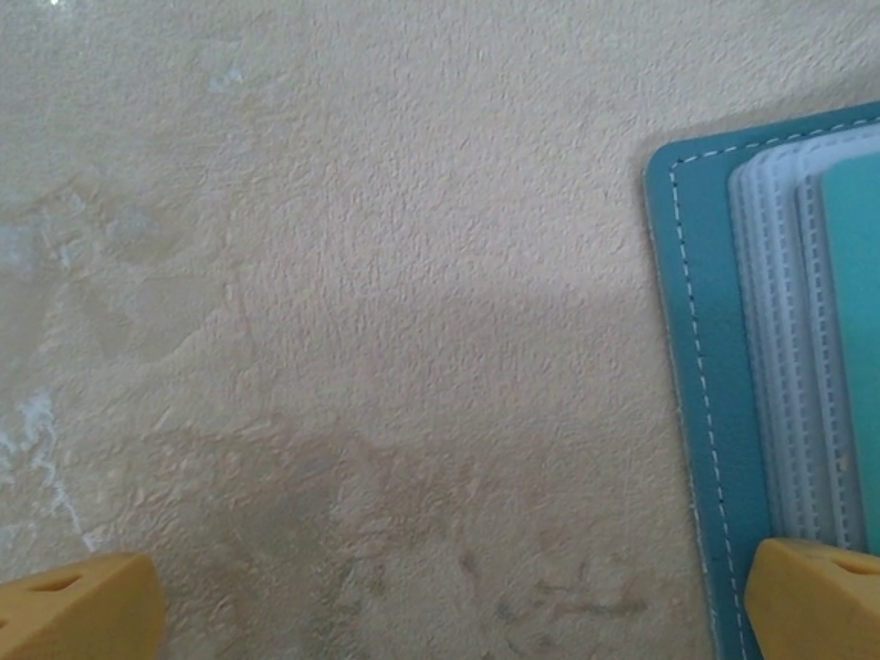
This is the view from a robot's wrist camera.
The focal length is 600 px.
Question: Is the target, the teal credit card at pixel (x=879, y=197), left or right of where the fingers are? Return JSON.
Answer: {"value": "right"}

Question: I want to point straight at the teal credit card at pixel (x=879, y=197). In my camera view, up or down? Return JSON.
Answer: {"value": "up"}

